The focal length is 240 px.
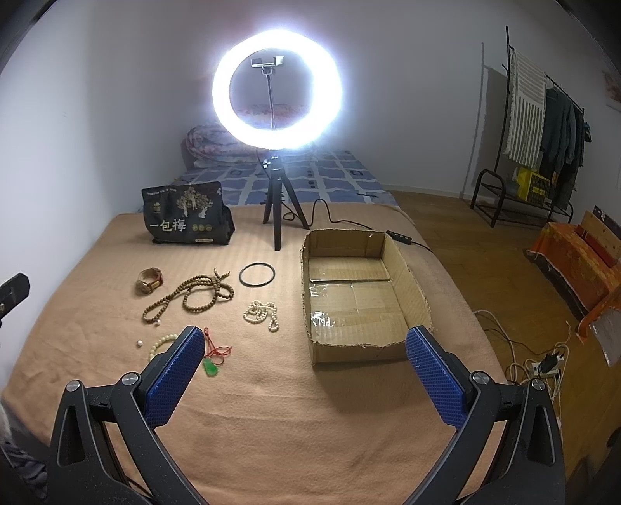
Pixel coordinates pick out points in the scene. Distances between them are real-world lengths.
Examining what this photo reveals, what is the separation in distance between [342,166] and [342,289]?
0.95 meters

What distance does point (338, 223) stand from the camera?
24.92 inches

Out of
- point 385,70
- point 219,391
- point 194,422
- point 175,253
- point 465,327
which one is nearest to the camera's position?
point 194,422

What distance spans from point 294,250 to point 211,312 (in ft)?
0.76

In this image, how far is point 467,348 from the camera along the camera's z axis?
0.31 metres

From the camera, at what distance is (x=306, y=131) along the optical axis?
42.6cm

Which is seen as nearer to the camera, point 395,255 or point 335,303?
point 335,303

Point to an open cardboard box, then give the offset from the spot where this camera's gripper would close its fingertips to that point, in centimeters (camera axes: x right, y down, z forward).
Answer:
[349, 354], offset (5.2, 8.0, 14.1)

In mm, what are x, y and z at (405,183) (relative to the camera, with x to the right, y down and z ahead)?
(830, -616, 1795)

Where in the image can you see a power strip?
[549, 373]

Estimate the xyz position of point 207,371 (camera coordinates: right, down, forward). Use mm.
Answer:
(-136, 158, 284)

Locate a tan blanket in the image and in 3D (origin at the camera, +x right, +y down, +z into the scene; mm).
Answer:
(271, 427), at (-40, 201, 230)

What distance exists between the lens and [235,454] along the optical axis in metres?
0.20

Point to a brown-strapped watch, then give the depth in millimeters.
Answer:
[149, 280], 426 millimeters

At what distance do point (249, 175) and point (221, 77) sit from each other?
66.5cm

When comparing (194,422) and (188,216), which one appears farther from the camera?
(188,216)

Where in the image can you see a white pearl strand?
(262, 312)

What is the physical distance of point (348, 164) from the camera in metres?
1.24

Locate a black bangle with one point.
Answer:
(256, 275)

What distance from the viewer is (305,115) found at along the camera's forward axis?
0.41 metres

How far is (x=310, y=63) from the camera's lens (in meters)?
0.34

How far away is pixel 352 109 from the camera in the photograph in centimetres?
144.5

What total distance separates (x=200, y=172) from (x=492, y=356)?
1.36 meters
